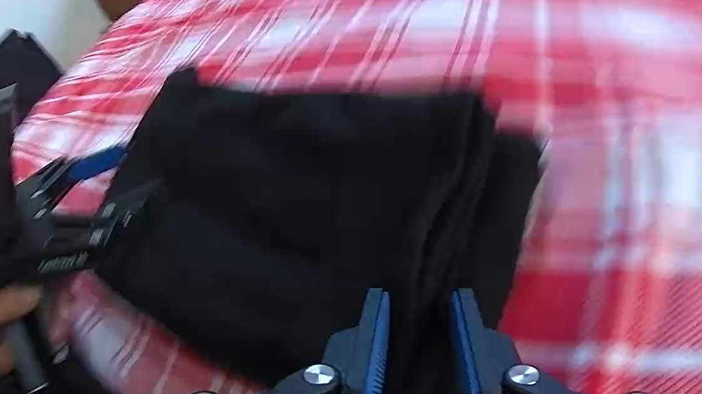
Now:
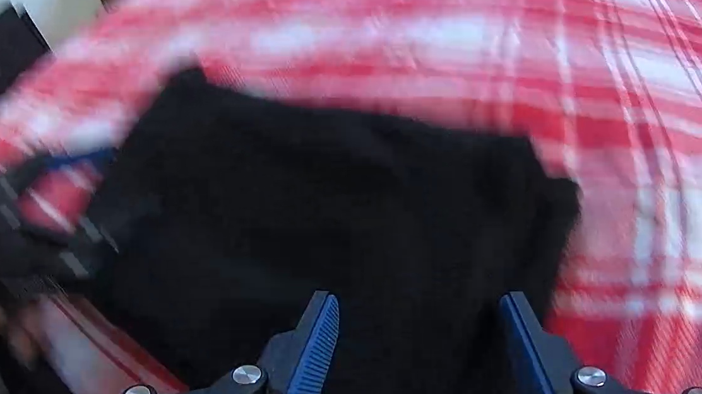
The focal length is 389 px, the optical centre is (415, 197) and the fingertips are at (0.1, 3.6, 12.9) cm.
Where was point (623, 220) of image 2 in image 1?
[593, 172]
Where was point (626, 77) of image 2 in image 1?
[609, 37]
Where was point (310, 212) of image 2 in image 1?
[294, 185]
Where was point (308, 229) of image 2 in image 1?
[293, 199]
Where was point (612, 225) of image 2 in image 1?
[581, 178]
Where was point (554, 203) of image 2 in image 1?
[514, 158]
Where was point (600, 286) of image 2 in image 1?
[567, 240]
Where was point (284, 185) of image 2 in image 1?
[272, 164]
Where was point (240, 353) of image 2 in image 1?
[242, 325]
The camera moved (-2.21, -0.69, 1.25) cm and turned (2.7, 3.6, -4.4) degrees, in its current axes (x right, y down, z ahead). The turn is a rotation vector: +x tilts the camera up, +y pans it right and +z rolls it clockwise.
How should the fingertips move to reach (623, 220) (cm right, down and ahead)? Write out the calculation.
In image 1: (593, 172)
Lens distortion: too large to triangulate
Depth ~ 15.8 cm
Right of the camera ~ 9.4 cm
Down from the camera ~ 1.1 cm
Offset = (right, down, depth) - fingertips = (9.4, 1.1, 15.8) - (0.1, 3.6, 12.9) = (9.3, -2.5, 2.9) cm
Would the fingertips close on that exact spot? no
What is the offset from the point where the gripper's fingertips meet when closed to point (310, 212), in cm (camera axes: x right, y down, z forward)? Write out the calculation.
In image 1: (294, 185)
Lens distortion: small
Without the rotation = (294, 185) rotated by (-2.7, -3.6, 4.4) degrees = (267, 193)
Shift in x = 267 - 310 = -43 px
Pixels from centre = 267 - 415 = -148 px
Depth = (focal length * move right - pixels from centre * move ahead) / shift = (389 * (-2.21) - (-148) * 1.25) / (-43) = (-859.69 - (-185)) / (-43) = -674.69 / (-43) = 15.7 cm
Right of the camera ~ -4.4 cm
Down from the camera ~ 0.6 cm
Offset = (right, down, depth) - fingertips = (-4.4, 0.6, 15.7) - (0.1, 3.6, 12.9) = (-4.5, -3.0, 2.8) cm
Would the fingertips close on that exact spot? no
